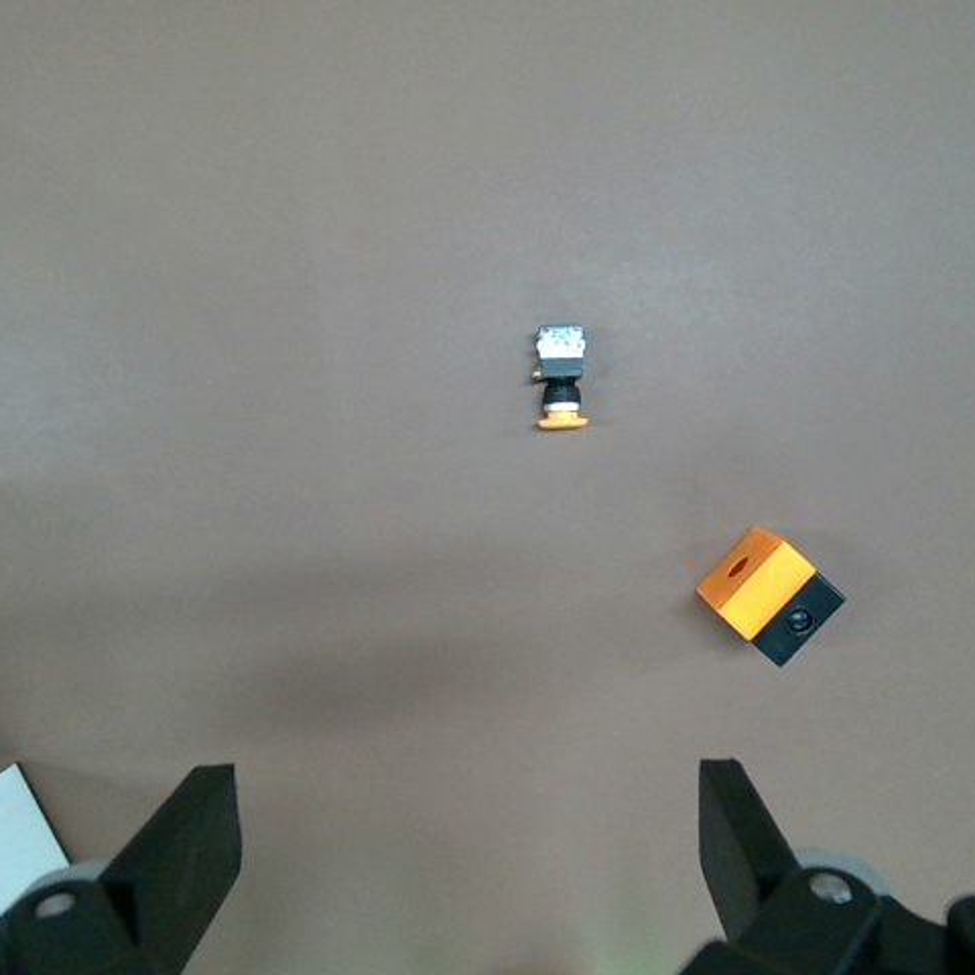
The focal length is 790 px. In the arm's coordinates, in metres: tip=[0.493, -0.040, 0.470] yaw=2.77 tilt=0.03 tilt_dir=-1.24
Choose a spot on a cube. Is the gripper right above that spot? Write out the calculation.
Cube: pixel (768, 598)
Spot straight below the gripper: (515, 511)
Error right in the image ≈ 0.183 m
Error up in the image ≈ -0.057 m
Image right, in the arm's axes = (cos(yaw), sin(yaw)) = (cos(2.77), sin(2.77)) = (-0.932, 0.363)
Image up, in the arm's axes = (-sin(yaw), cos(yaw)) = (-0.363, -0.932)
Move = error right * image right + error up * image up = 0.183 * (-0.932, 0.363) + (-0.057) * (-0.363, -0.932) = (-0.150, 0.120) m
Goal = tip + move = (0.493, -0.040) + (-0.150, 0.120) = (0.343, 0.080) m
Distance to move = sqrt((-0.150)^2 + 0.120^2) = 0.192 m
Lined up (within 0.02 m)? 0.192 >= 0.02, so no
